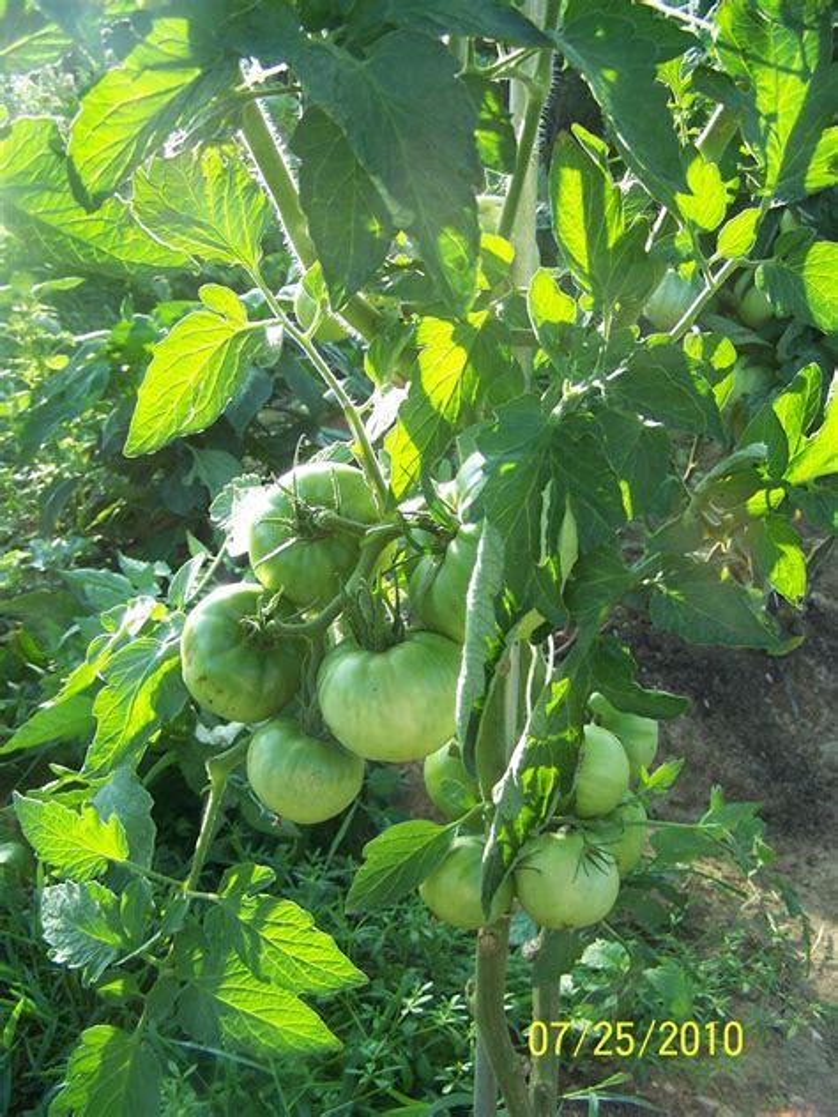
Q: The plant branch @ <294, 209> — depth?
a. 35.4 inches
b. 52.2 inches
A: a
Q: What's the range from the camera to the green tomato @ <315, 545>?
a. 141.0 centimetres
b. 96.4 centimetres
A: b
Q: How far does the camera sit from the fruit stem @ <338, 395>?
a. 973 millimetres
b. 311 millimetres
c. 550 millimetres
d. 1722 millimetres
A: a
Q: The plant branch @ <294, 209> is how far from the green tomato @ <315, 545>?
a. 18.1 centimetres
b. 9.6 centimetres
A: a
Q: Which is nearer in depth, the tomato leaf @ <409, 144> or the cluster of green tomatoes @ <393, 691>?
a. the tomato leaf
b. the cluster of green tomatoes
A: a
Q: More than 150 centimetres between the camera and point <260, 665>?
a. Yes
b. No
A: b
